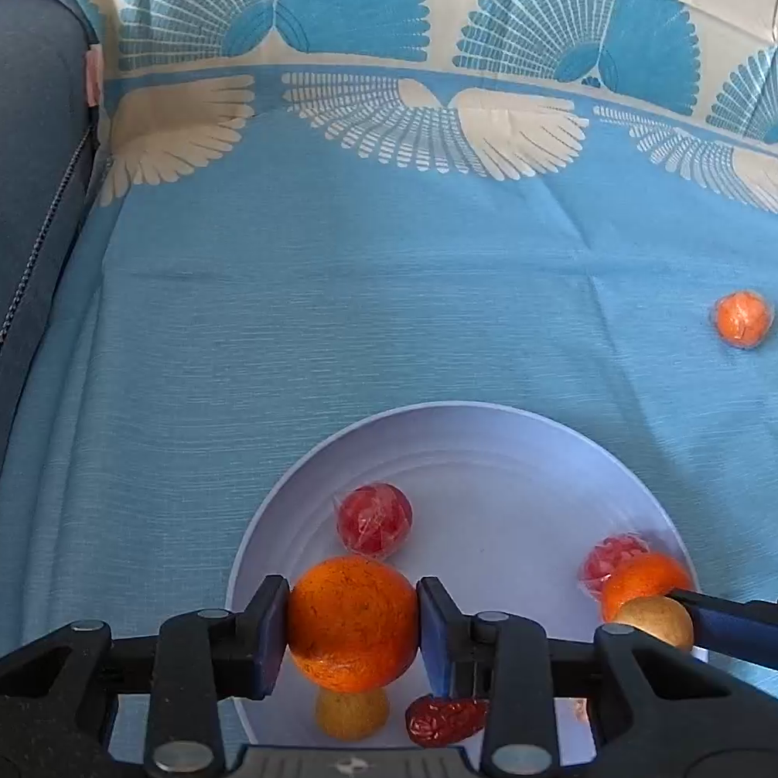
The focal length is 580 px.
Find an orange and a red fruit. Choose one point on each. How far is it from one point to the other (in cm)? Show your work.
Orange: pixel (353, 619), depth: about 12.7 cm
Red fruit: pixel (374, 514), depth: about 22.0 cm
Gap in the image plane: about 1.6 cm
Depth gap = 22.0 - 12.7 = 9.3 cm
Straight-line distance = sqrt(gap in the image plane^2 + depth gap^2) = sqrt(1.6^2 + 9.3^2) = 9.4 cm
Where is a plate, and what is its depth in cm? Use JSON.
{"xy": [512, 496], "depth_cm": 24.5}
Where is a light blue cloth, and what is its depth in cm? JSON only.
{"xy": [288, 291], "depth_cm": 31.1}
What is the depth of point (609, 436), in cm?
27.8
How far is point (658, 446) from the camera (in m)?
0.276
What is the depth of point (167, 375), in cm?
27.0
